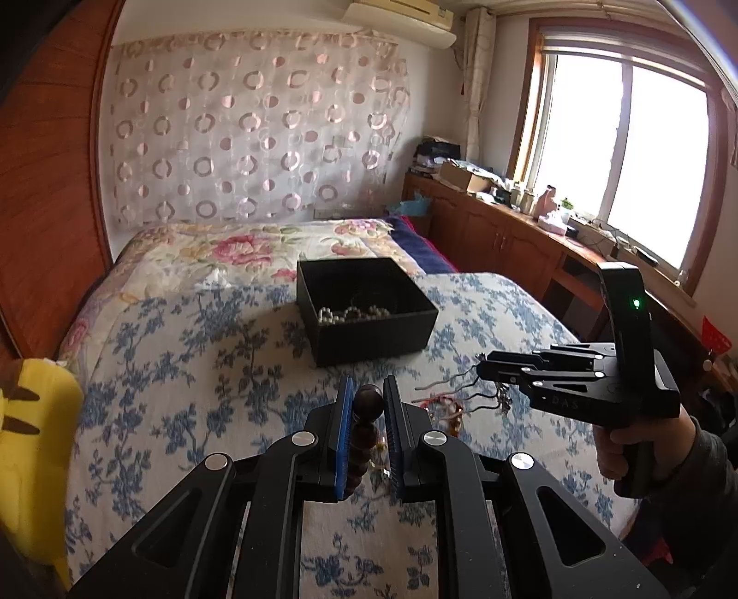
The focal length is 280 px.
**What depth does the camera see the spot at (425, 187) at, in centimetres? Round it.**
199

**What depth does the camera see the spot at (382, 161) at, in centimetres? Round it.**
202

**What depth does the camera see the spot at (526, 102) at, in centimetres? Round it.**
135

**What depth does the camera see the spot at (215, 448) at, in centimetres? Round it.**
19

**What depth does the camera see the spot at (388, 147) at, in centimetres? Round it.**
196

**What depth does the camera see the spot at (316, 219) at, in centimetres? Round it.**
213

